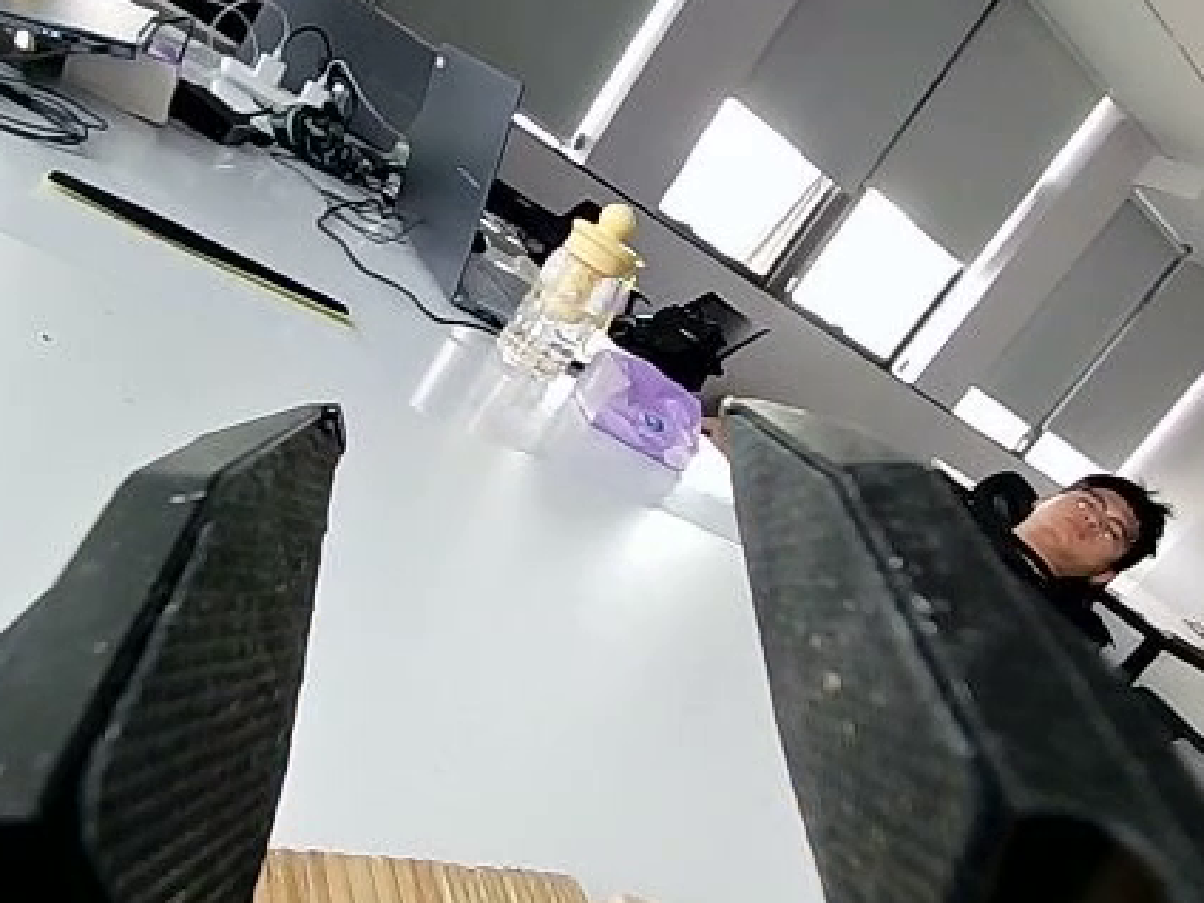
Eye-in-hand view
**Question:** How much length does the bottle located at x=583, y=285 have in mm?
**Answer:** about 181 millimeters

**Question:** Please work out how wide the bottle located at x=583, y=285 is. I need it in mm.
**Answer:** about 82 millimeters

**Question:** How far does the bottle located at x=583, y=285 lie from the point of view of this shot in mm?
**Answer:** about 810 millimeters

